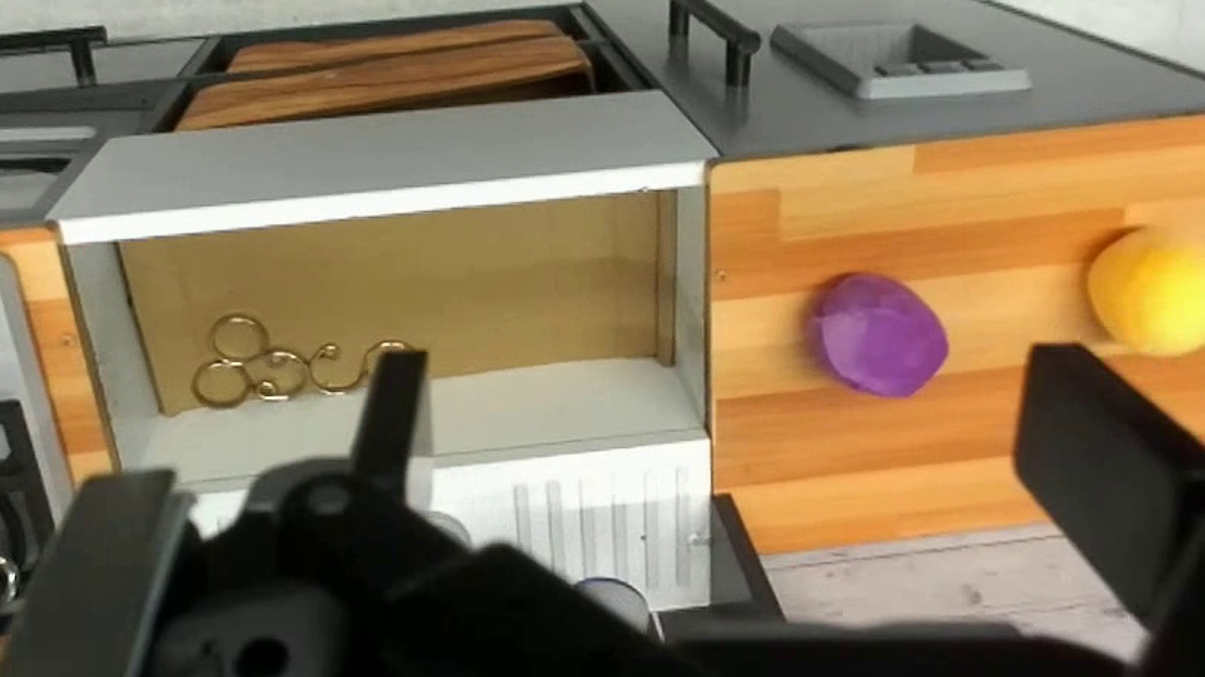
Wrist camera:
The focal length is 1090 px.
Looking at the picture, what's the actual width of the purple ball? Answer: It's about 6.8 cm across.
Looking at this photo, what's the depth of the purple ball? Answer: It's roughly 55.2 cm from the lens.
